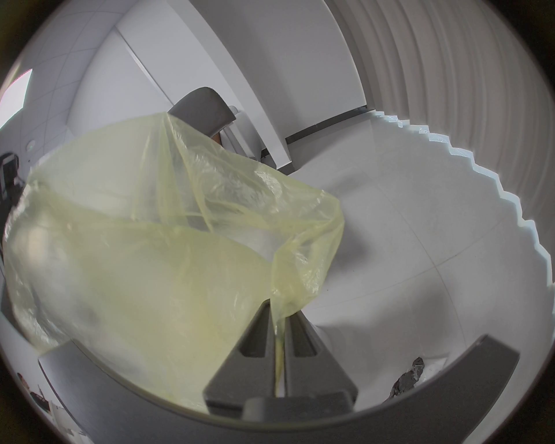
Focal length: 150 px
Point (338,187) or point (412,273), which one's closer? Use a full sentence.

Of point (412,273) and point (338,187), the shallower in depth is point (412,273).

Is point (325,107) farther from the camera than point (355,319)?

yes

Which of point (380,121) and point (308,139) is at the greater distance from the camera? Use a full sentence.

When point (380,121) and point (308,139) are compared by camera distance, the farther is point (308,139).

